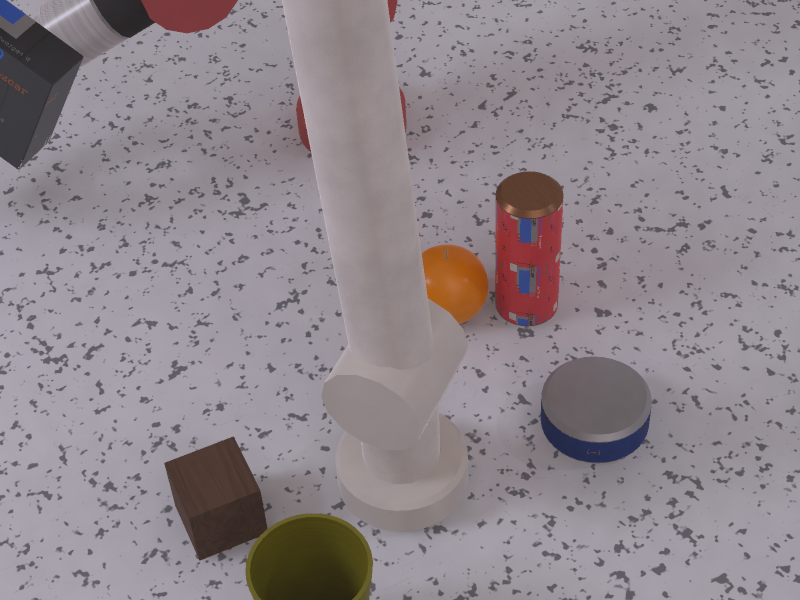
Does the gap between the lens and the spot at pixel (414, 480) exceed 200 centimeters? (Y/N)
N
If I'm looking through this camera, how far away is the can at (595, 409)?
about 118.0 centimeters
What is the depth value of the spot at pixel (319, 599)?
about 109.3 centimeters
